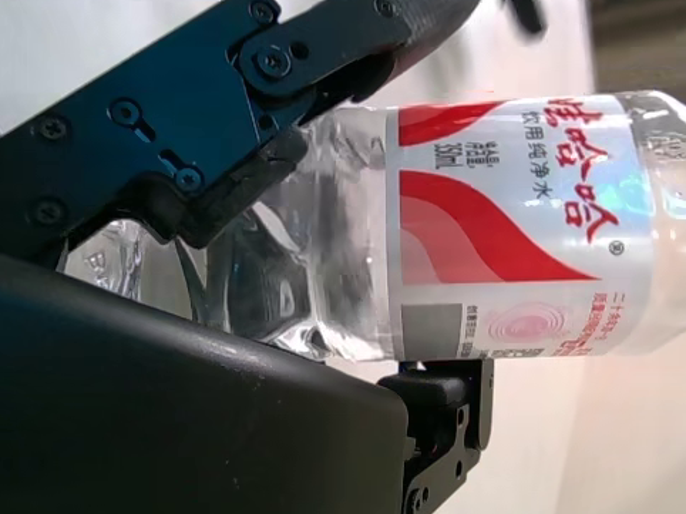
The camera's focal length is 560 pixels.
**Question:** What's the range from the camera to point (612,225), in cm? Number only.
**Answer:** 9.6

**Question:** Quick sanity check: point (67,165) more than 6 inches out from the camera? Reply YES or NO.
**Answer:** NO

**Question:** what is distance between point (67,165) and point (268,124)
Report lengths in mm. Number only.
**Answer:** 27

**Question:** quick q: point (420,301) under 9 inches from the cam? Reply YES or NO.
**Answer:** YES

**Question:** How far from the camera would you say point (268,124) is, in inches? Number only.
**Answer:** 3.2

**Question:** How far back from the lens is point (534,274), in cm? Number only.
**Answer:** 9.8

